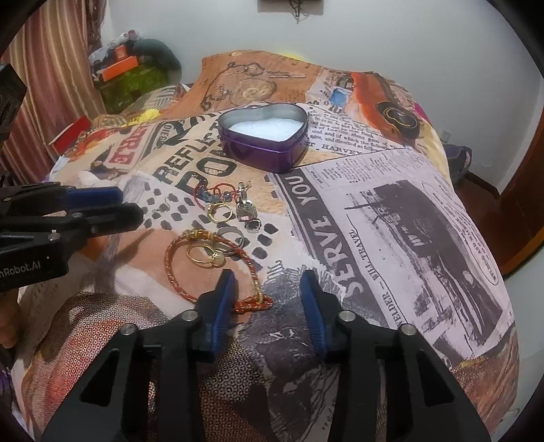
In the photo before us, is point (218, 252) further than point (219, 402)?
Yes

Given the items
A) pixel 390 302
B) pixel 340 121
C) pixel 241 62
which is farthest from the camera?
pixel 241 62

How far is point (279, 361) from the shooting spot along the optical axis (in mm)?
75

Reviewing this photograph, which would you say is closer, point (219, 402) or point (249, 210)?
point (219, 402)

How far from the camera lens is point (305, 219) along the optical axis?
0.155 meters

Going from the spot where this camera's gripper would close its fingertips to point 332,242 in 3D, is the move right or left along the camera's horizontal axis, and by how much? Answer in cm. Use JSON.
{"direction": "right", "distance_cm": 4.6}

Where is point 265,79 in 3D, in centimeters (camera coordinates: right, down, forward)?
(0.2, -42.6, 51.0)

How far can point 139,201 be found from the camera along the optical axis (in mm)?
165

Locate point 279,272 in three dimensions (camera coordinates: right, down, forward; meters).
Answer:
(0.009, 0.030, 0.128)

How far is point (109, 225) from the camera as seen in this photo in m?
0.103

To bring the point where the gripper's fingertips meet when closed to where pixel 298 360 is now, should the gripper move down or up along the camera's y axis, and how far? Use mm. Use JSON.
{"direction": "down", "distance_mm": 21}

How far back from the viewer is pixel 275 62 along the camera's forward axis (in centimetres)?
52.4

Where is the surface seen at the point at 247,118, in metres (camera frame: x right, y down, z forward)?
(-0.021, -0.125, 0.226)

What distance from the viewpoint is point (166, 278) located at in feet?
0.377

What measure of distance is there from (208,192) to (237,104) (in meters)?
0.420

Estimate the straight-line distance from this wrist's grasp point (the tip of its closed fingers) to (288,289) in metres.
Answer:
0.016

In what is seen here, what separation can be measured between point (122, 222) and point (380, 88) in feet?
2.489

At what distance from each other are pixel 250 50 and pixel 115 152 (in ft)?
2.150

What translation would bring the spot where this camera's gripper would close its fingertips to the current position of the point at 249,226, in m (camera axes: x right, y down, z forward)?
(-0.013, -0.035, 0.025)

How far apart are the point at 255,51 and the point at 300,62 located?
0.583 feet

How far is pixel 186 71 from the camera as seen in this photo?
1.306 metres

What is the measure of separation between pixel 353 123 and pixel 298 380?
1.028 ft

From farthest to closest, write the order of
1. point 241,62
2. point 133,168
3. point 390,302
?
point 241,62, point 133,168, point 390,302

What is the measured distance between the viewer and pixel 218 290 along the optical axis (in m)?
0.097

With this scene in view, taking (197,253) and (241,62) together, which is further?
(241,62)

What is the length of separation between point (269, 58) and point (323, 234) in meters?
0.730

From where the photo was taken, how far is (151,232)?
140mm
